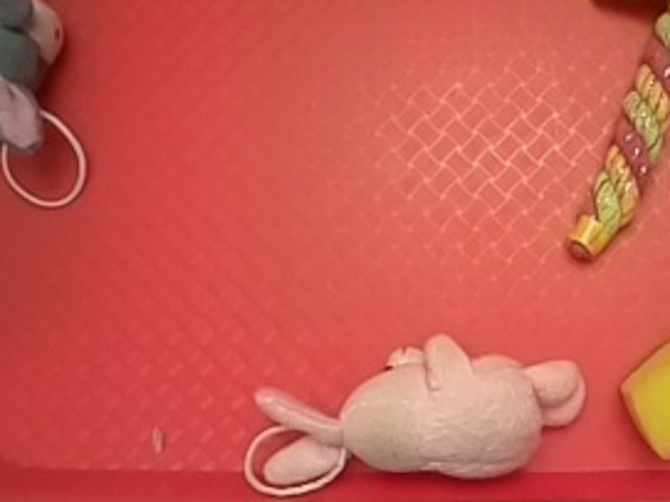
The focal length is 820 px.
Let me know the depth of point column 470, row 399. [centimeters]
=> 26.2 centimeters
What's the range from the camera to the tray at column 332, row 43? [centimeters]
=> 31.7 centimeters
How far away does point column 297, row 369 sit from the point where this was shot? [centimeters]
=> 30.3 centimeters
Along the viewing direction, how far away is point column 470, row 186? [centimeters]
=> 29.9 centimeters
